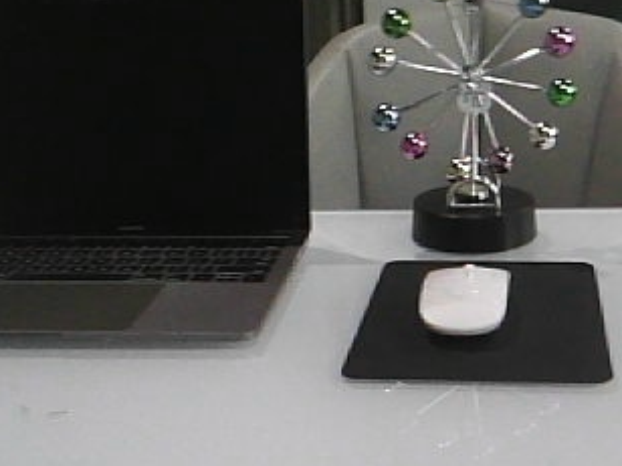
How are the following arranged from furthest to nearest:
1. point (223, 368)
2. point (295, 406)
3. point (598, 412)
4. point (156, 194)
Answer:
1. point (156, 194)
2. point (223, 368)
3. point (295, 406)
4. point (598, 412)

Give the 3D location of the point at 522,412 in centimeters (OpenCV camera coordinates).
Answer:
(11.7, 10.0, 53.9)

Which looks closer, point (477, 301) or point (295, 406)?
point (295, 406)

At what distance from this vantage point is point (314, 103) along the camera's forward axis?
102.9 centimetres

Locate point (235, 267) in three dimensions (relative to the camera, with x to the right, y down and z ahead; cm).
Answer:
(-5.7, 2.6, 76.7)

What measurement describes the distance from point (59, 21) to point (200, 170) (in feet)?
0.530

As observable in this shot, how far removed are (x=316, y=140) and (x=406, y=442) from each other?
1.805 ft

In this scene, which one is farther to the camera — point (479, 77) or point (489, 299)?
point (479, 77)

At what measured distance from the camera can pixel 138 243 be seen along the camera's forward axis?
839 millimetres

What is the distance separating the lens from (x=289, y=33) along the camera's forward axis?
81.5 cm

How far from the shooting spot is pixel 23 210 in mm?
883

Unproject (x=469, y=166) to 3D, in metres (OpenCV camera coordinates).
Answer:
(0.131, -0.055, 0.816)

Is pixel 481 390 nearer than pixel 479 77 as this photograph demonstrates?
Yes

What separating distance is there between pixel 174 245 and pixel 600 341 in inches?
14.46

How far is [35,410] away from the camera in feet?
1.923

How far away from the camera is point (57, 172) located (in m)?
0.872

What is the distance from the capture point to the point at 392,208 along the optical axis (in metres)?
1.087

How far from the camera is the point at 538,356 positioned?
60.3cm

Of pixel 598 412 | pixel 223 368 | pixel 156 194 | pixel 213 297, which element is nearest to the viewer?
pixel 598 412

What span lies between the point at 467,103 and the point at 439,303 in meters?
0.217

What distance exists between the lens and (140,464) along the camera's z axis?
1.706ft

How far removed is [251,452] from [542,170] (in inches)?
23.60

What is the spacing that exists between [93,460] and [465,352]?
9.03 inches
